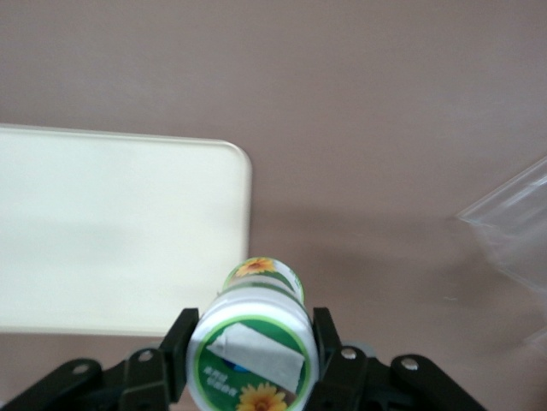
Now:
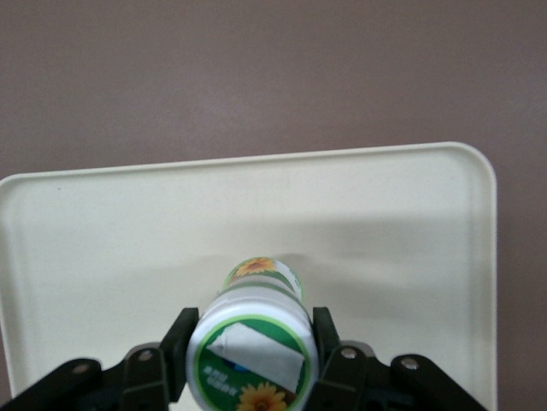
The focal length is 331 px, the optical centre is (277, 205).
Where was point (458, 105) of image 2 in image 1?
[241, 121]
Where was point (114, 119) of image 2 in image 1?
[26, 98]
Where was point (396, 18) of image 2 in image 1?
[208, 63]
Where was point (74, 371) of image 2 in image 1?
on the gripper
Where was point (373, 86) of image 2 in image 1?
[192, 103]
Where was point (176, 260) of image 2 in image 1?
[63, 193]
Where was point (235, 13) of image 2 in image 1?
[109, 44]
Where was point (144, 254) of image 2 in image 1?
[41, 187]
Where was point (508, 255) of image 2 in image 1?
[264, 213]
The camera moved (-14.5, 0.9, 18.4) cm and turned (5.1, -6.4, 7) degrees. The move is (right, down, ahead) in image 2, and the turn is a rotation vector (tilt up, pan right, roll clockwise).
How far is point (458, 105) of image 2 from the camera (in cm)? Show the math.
Same point in image 1: (241, 121)
Lens distortion: small
Without the rotation = (241, 121) rotated by (-5.1, 6.4, -7) degrees = (270, 155)
Disparity in x = 270 - 458 = -188 px
Pixels from centre = 270 - 277 = -7 px
Depth = (focal length × move right - pixels from centre × move ahead) / disparity = (331 × (-14.5) - (-7) × 18.4) / (-188) = (-4799.5 - (-128.8)) / (-188) = -4670.7 / (-188) = 24.8 cm
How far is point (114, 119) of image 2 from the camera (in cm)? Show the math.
Same point in image 1: (26, 98)
Lens distortion: small
Without the rotation = (26, 98) rotated by (-5.1, 6.4, -7) degrees = (76, 162)
Disparity in y = 162 - 119 = 43 px
Pixels from centre = 162 - 205 = -43 px
Depth = (focal length × move down - pixels from centre × move ahead) / disparity = (331 × 0.9 - (-43) × 18.4) / 43 = (297.9 - (-791.2)) / 43 = 1089.1 / 43 = 25.3 cm
